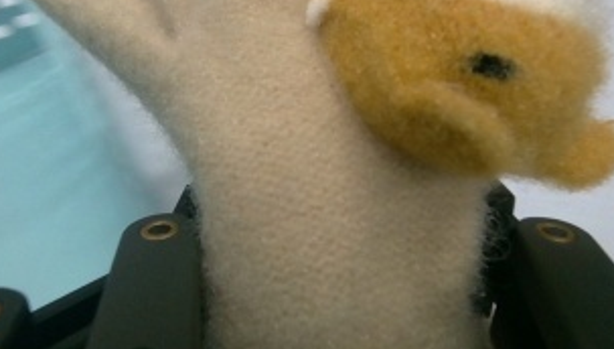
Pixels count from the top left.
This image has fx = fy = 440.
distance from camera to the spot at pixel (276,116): 2.7 inches
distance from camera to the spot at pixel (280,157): 2.6 inches
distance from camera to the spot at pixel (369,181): 2.6 inches
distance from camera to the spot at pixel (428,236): 2.7 inches
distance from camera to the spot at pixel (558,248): 2.8 inches
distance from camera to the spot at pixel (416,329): 2.7 inches
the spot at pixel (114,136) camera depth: 9.2 inches
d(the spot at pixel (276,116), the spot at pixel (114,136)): 7.6 inches
